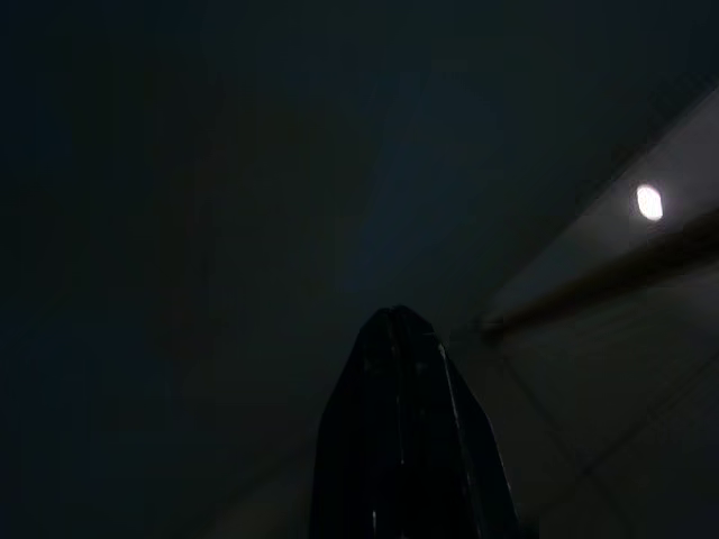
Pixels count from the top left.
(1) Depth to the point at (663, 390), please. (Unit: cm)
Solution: Estimated at 77.7 centimetres.
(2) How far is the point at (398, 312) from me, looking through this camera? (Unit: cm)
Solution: About 10.3 centimetres.
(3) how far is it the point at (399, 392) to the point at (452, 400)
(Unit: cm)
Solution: Estimated: 0.9 centimetres.
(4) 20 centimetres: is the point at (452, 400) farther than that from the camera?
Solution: Nope.
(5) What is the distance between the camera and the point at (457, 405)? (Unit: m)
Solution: 0.076 metres from the camera.
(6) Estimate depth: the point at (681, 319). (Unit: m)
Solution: 0.809 metres, roughly.
